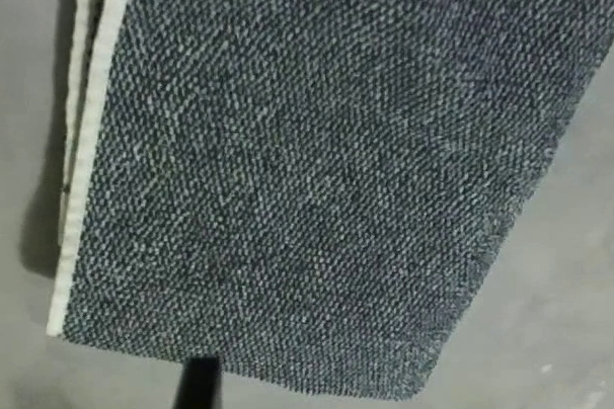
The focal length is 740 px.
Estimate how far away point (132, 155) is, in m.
0.325
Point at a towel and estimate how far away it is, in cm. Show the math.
Location: (335, 80)
Endpoints: (78, 116), (545, 171)
Size in the image = sqrt((545 - 78)**2 + (171 - 116)**2) = 470 px
Actual size ~ 22.5 cm
Distance = focal length * actual size / size in the image = 740 * 22.5 / 470 = 35.4 cm
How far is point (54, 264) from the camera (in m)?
0.373
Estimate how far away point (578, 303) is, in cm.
46.4
